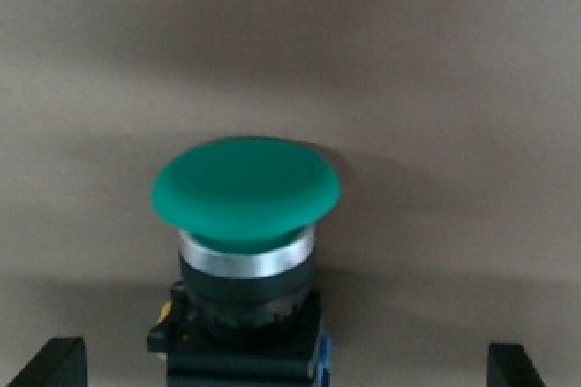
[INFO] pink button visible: no
[INFO] shift to point the jaws at the button located at column 242, row 303 (m; positive means right and down): (-0.009, -0.024)
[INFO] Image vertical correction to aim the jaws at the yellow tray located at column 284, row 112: not found
